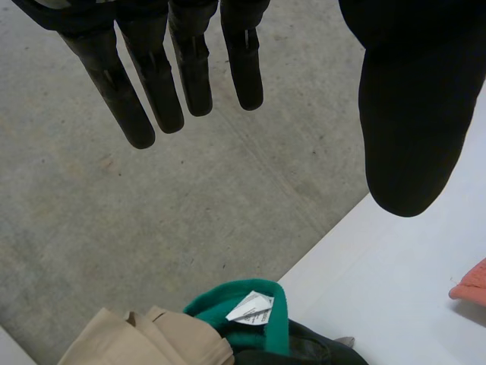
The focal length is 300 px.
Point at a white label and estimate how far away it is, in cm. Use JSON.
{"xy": [250, 311], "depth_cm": 29.9}
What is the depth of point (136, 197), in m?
0.588
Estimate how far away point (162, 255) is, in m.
0.590
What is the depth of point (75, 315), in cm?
55.5
